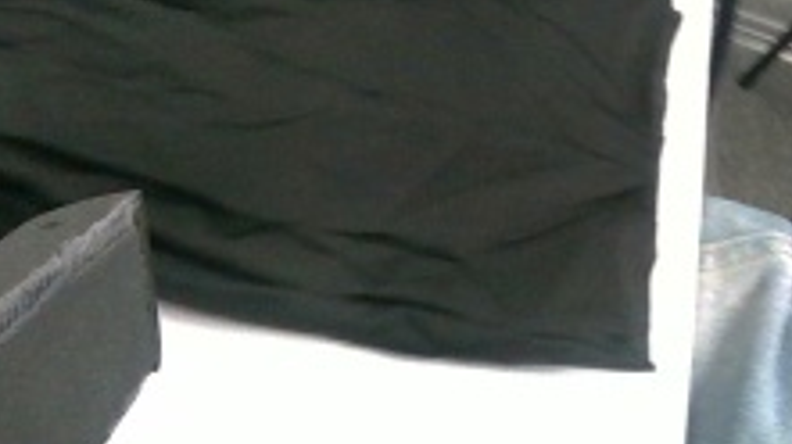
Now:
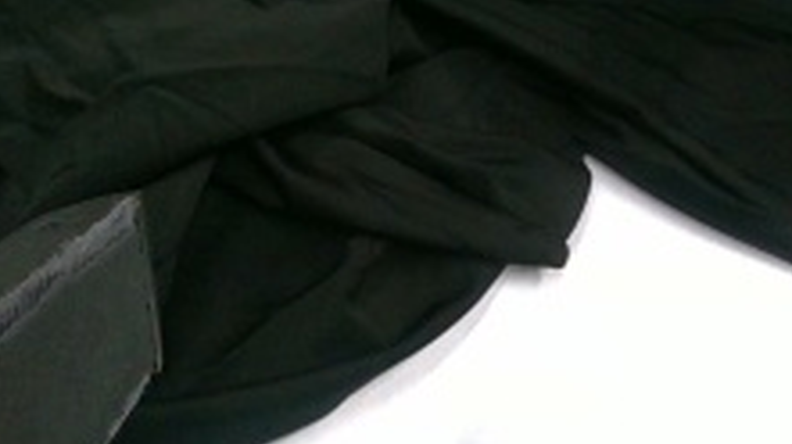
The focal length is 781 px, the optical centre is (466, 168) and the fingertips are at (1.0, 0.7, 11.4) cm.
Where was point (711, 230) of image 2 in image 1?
[210, 320]
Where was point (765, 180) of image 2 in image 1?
[286, 224]
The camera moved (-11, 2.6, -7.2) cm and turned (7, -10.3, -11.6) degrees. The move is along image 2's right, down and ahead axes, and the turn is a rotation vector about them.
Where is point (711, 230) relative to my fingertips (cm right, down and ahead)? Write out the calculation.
Match in image 1: (210, 320)
Lens distortion: small
With the camera's turn undone = (210, 320) rotated by (-7, 10.3, 11.6) degrees = (319, 372)
Disparity in x = 319 - 711 = -392 px
Pixels from centre = 319 - 466 = -147 px
Depth = (focal length * move right - pixels from centre * move ahead) / disparity = (781 * (-11) - (-147) * (-7.2)) / (-392) = (-8591 - 1058.4) / (-392) = -9649.4 / (-392) = 24.6 cm
Right of the camera = (x - centre x) * depth / focal length = (711 - 466) * 24.6 / 781 = 7.7 cm
Down from the camera = (y - centre y) * depth / focal length = (230 - 168) * 24.6 / 781 = 2.0 cm
From the fingertips = (right, down, depth) - fingertips = (7.7, 2.0, 24.6) - (1.0, 0.7, 11.4) = (6.7, 1.3, 13.2) cm
Between the fingers? no
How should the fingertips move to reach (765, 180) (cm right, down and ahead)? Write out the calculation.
Match in image 1: (286, 224)
Lens distortion: small
With the camera's turn undone = (286, 224) rotated by (-7, 10.3, 11.6) degrees = (410, 295)
Disparity in x = 410 - 765 = -355 px
Pixels from centre = 410 - 466 = -56 px
Depth = (focal length * move right - pixels from centre * move ahead) / disparity = (781 * (-11) - (-56) * (-7.2)) / (-355) = (-8591 - 403.2) / (-355) = -8994.2 / (-355) = 25.3 cm
Right of the camera = (x - centre x) * depth / focal length = (765 - 466) * 25.3 / 781 = 9.7 cm
Down from the camera = (y - centre y) * depth / focal length = (180 - 168) * 25.3 / 781 = 0.4 cm
From the fingertips = (right, down, depth) - fingertips = (9.7, 0.4, 25.3) - (1.0, 0.7, 11.4) = (8.7, -0.3, 13.9) cm
Between the fingers? no
